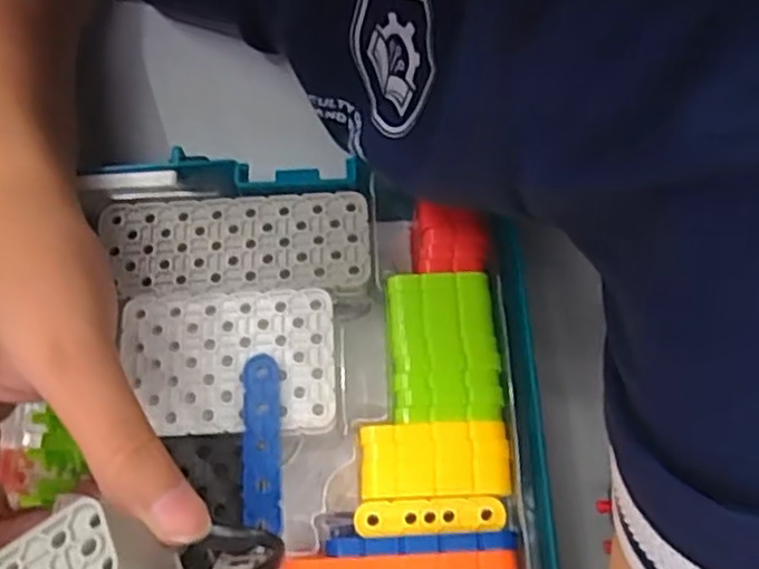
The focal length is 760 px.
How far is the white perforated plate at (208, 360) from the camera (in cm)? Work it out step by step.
Edges: (121, 359), (335, 360)
Physical size ≈ 7.5 cm
Apparent size = sqrt((335 - 121)^2 + (360 - 359)^2) = 214 px
Distance from the camera = focal length * physical size / apparent size = 760 * 7.5 / 214 = 26.6 cm
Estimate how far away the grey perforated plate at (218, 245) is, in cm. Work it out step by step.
Edges: (108, 255), (371, 241)
Physical size ≈ 9.8 cm
Apparent size = sqrt((371 - 108)^2 + (255 - 241)^2) = 263 px
Distance from the camera = focal length * physical size / apparent size = 760 * 9.8 / 263 = 28.3 cm
